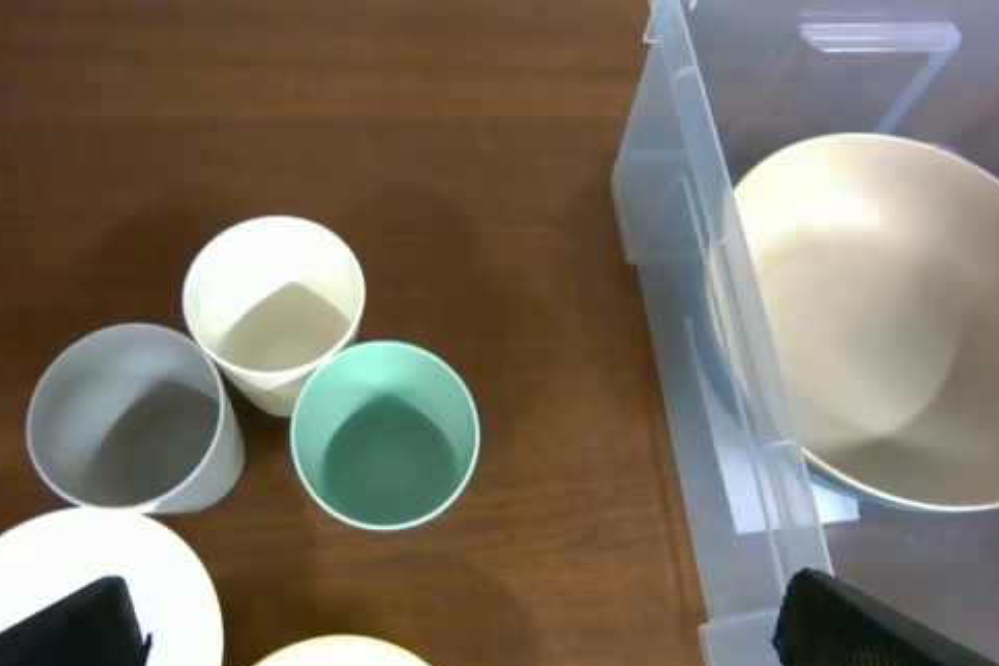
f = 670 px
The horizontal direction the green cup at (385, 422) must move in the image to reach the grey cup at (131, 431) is left.
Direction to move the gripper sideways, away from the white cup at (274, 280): right.
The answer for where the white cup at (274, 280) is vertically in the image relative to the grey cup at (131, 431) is up.
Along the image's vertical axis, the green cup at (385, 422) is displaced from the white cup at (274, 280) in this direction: down.
